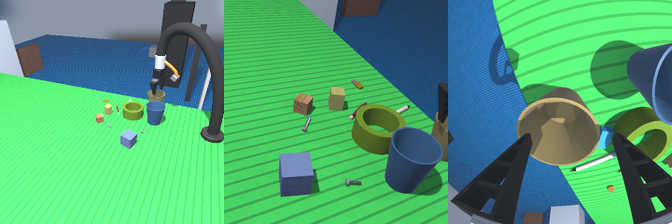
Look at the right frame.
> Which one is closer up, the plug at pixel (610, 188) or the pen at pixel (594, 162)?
the pen
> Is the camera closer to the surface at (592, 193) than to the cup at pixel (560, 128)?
no
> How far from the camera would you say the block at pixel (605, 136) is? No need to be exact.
8 in
